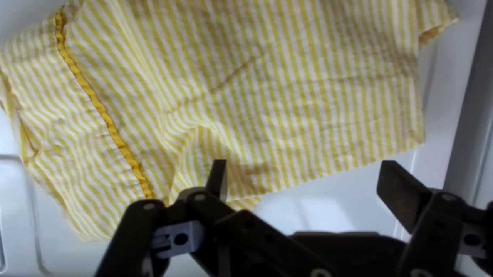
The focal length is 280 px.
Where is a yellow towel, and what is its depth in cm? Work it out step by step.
Location: (292, 85)
Opposite edges: (10, 120), (422, 120)
Apparent span = 422 - 10 = 412 px
Physical span ≈ 36.5 cm
Distance = focal length * physical span / apparent span = 280 * 36.5 / 412 = 24.8 cm
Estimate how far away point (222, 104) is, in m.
0.23
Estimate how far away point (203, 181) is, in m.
0.25
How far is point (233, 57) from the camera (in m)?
0.23
